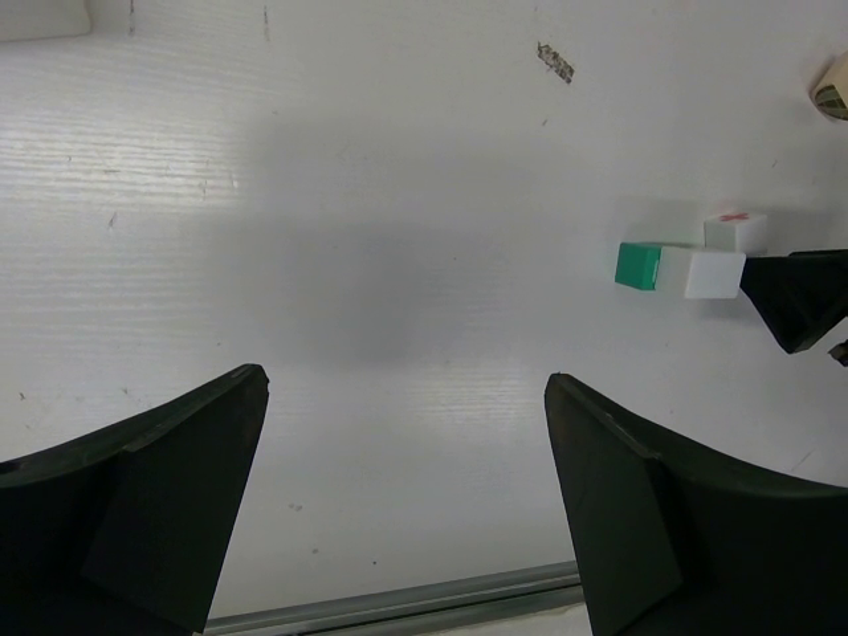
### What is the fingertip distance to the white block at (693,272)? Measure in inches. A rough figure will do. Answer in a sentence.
Distance from the claw tips to the white block at (693,272) is estimated at 10 inches.

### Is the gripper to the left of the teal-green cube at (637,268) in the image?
yes

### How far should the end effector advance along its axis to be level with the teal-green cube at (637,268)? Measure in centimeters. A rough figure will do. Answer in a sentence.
Looking down the gripper's axis, the fingertips are behind the teal-green cube at (637,268) by 18 centimeters.

